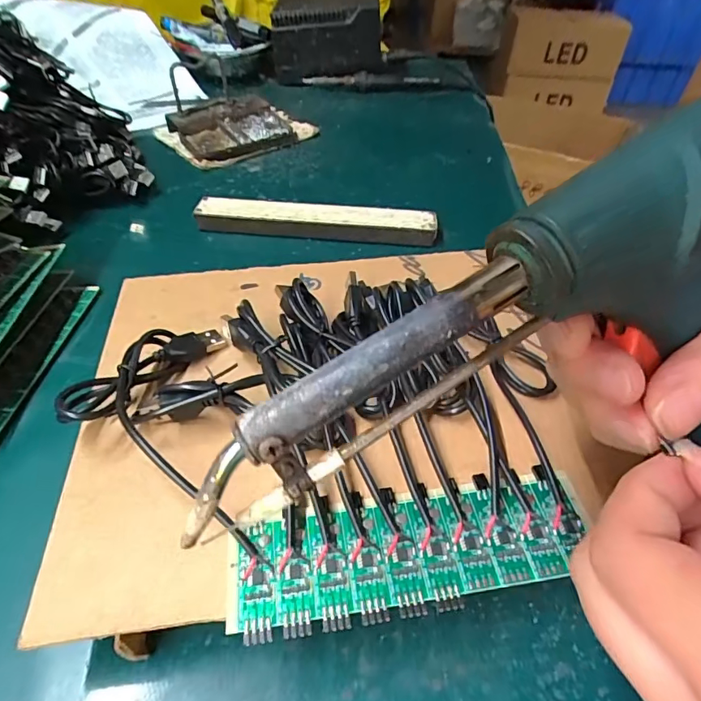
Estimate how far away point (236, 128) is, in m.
0.51
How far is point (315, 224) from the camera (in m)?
0.38
